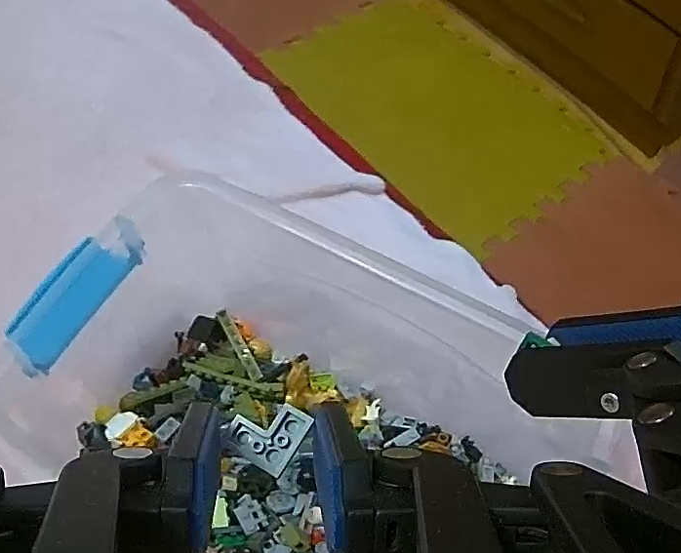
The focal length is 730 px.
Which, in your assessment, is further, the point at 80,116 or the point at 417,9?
the point at 417,9

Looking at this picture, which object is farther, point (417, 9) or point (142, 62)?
point (417, 9)

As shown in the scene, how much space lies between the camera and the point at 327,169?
1.965ft

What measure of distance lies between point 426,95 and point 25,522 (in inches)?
51.16

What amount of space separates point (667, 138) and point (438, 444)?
102.2cm

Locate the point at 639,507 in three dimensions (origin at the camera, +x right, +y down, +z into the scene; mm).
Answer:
(40, 30, 87)

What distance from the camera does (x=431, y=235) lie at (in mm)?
595

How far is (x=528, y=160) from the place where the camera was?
124.0cm

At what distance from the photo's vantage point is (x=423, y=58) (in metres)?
1.38

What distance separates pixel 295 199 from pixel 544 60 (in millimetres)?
931

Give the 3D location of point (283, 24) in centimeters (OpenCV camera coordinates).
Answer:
(-11.1, -51.1, 142.2)

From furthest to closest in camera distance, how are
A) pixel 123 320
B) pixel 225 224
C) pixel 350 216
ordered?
pixel 350 216
pixel 123 320
pixel 225 224

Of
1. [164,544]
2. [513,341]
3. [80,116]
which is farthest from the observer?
[80,116]

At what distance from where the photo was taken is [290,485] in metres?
0.40

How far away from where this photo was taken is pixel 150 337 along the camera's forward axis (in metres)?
0.47

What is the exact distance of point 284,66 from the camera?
1354mm

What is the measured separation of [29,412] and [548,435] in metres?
0.29

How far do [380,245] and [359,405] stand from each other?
0.15 meters

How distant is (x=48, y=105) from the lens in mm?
636

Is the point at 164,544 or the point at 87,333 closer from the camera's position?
the point at 164,544

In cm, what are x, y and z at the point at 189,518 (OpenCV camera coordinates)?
(-2.2, 3.6, 10.2)

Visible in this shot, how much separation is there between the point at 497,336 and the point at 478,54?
3.781ft

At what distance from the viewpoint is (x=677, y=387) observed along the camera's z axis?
0.13 metres
